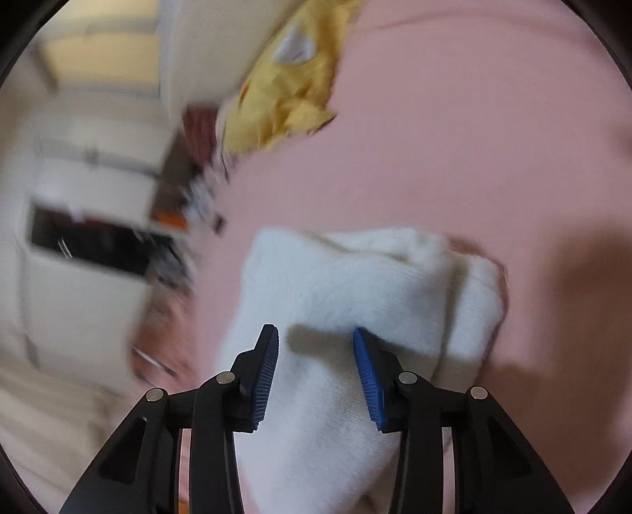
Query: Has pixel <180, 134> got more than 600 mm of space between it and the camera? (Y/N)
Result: Y
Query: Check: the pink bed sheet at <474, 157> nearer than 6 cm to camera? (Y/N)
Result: N
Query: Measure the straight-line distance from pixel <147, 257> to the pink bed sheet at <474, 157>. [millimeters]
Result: 1673 mm
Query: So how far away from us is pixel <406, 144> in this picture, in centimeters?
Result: 19.8 cm
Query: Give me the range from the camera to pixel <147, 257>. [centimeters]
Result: 130.1 cm
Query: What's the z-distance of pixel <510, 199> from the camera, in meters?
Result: 0.113 m
